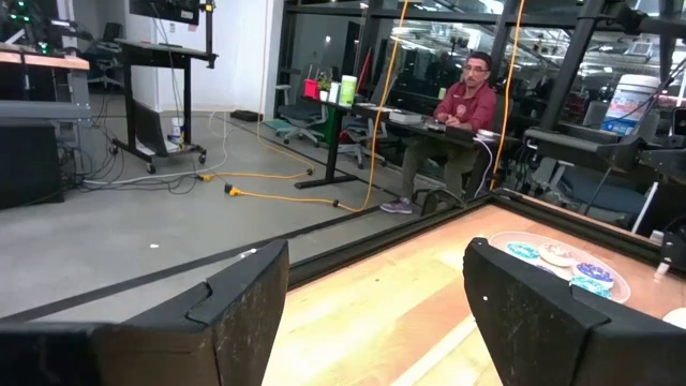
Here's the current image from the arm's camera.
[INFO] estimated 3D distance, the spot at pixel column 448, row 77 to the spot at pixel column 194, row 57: 2.30 m
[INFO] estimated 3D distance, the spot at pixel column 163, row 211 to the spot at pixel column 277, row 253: 2.30 m
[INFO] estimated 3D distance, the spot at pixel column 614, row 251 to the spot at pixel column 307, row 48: 4.01 m
